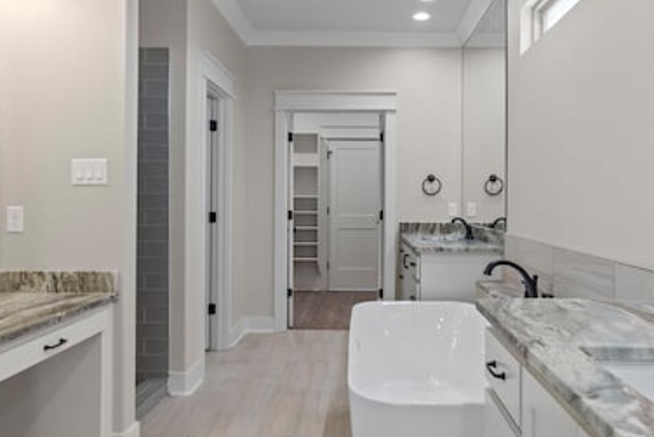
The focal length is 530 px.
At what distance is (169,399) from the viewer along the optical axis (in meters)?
3.25

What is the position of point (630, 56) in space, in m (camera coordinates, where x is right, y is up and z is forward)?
(0.97, 0.52, 1.61)

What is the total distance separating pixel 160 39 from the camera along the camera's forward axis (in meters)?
3.25

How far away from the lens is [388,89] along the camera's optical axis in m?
4.69

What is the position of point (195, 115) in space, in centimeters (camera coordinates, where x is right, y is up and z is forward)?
(-82, 65, 335)

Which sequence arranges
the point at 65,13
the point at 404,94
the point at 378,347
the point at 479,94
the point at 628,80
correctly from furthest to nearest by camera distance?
the point at 404,94 > the point at 479,94 > the point at 378,347 > the point at 65,13 > the point at 628,80

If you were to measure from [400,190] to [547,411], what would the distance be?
3.77 metres

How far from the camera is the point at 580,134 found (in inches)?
79.4

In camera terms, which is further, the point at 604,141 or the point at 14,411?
the point at 14,411

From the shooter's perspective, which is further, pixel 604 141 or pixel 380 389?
pixel 380 389

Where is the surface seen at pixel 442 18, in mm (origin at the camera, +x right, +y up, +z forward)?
(955, 1645, 4224)

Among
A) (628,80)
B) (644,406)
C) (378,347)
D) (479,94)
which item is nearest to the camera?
(644,406)

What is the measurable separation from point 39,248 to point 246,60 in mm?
2776

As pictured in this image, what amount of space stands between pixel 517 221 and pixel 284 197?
2.36 m

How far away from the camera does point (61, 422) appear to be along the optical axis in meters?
2.42

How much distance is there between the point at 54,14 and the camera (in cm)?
241

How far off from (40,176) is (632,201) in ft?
7.92

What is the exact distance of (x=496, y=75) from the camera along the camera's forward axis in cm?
349

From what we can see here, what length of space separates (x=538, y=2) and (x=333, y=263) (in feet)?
15.9

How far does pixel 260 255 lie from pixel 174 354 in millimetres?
1544

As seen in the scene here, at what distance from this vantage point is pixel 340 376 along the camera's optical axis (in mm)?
3621

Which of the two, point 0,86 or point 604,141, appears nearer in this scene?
point 604,141

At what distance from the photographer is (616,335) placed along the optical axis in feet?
3.71
